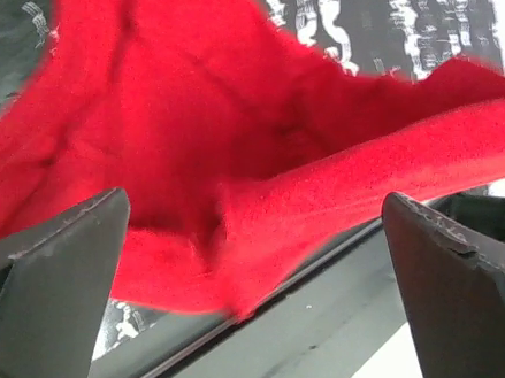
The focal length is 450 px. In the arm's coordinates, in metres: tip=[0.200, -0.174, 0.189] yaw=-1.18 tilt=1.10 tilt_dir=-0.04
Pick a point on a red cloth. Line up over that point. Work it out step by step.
Red cloth: pixel (247, 151)
Where the gripper would land: (78, 189)
Offset right in the picture ≈ 0.125 m
Offset up in the picture ≈ 0.031 m
Picture right, in the arm's axes = (cos(yaw), sin(yaw)) = (cos(-1.18), sin(-1.18)) = (0.381, -0.925)
Picture up, in the arm's axes = (-sin(yaw), cos(yaw)) = (0.925, 0.381)
Move = offset right · picture right + offset up · picture up = 0.125 · (0.381, -0.925) + 0.031 · (0.925, 0.381) = (0.076, -0.104) m
Target = tip + move = (0.200, -0.174) + (0.076, -0.104) = (0.276, -0.278) m
Distance to move = √(0.076² + (-0.104)²) = 0.129 m
Lined up already (within 0.02 m)? 0.129 ≥ 0.02, so no
